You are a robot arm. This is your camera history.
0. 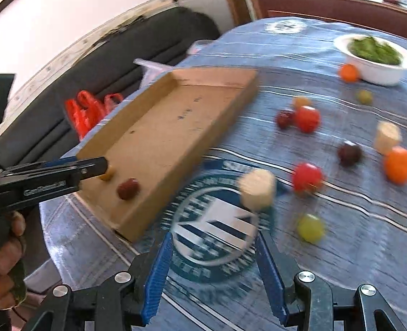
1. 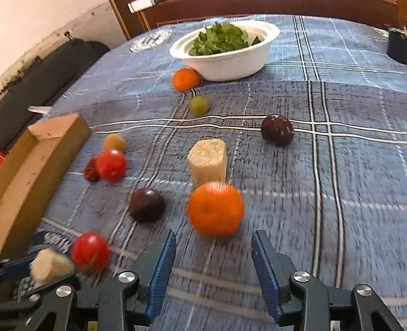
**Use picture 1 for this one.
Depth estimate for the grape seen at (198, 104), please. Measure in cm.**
about 23.3 centimetres

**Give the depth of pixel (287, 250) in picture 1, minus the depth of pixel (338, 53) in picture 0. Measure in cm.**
-23.6 centimetres

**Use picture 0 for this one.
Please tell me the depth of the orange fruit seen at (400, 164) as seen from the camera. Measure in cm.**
about 14.5 centimetres

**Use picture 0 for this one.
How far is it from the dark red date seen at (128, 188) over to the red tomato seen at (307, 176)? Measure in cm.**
about 20.2 centimetres

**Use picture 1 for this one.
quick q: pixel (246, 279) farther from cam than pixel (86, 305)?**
yes

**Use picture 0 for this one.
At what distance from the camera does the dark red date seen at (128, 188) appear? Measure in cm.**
about 25.9 centimetres

